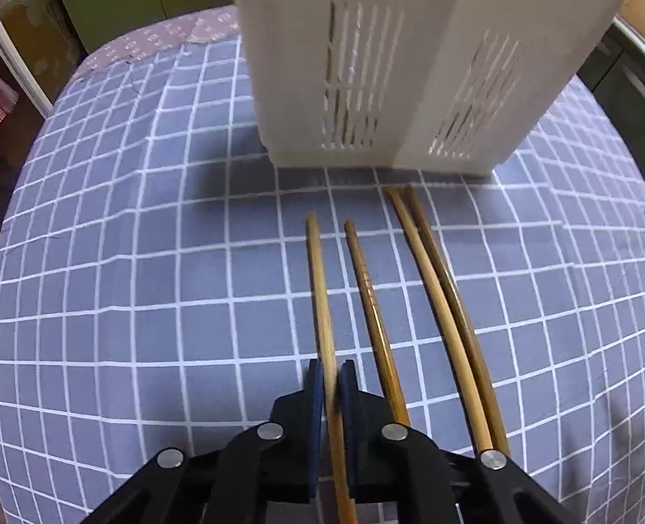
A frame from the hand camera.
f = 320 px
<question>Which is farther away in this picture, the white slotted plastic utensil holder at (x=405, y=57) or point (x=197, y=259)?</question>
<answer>point (x=197, y=259)</answer>
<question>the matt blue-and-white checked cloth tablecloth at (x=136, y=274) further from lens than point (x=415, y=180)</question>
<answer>no</answer>
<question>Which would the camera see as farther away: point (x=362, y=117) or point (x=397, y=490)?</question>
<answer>point (x=362, y=117)</answer>
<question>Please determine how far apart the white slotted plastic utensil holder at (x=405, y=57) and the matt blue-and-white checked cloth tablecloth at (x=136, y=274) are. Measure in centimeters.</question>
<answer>15.6 centimeters</answer>
